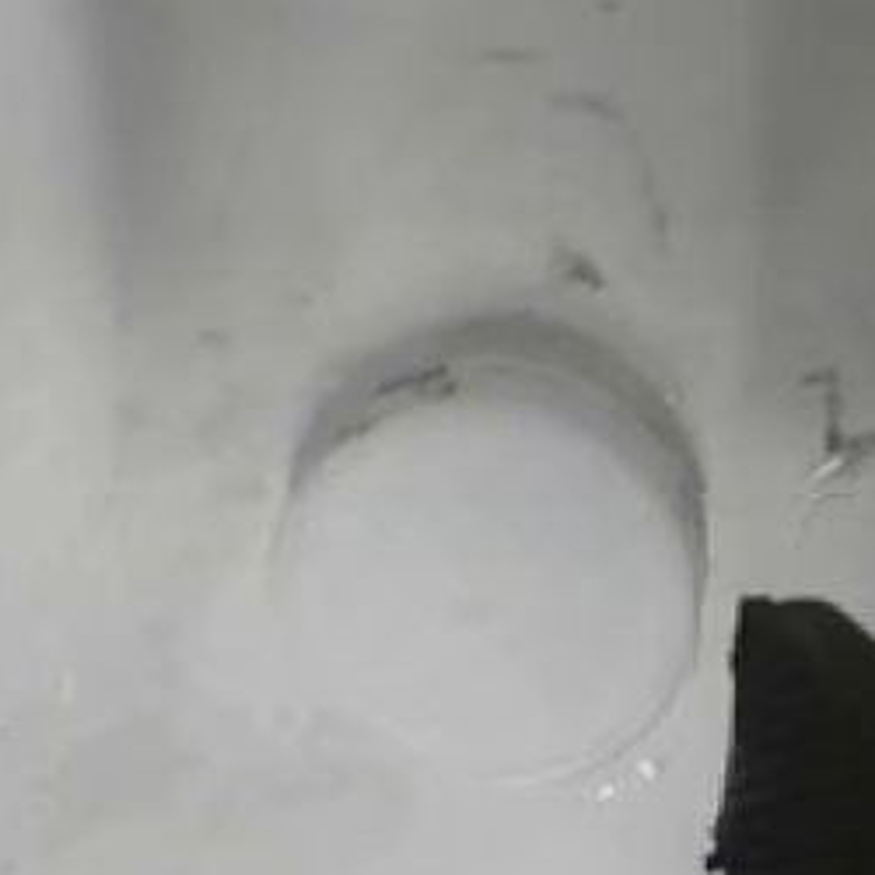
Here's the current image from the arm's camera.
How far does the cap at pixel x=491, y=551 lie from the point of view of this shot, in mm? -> I'd estimate 152 mm.
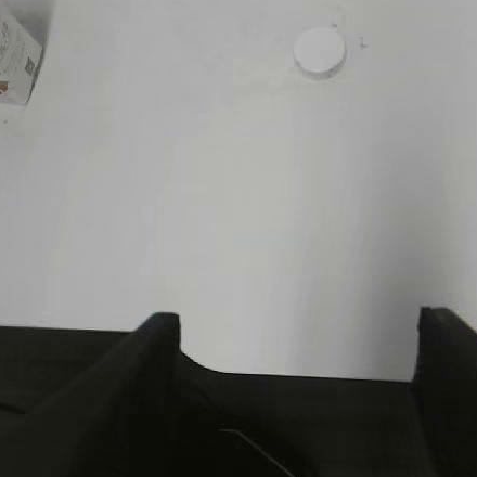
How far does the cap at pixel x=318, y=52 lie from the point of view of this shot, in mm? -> I'd estimate 413 mm.
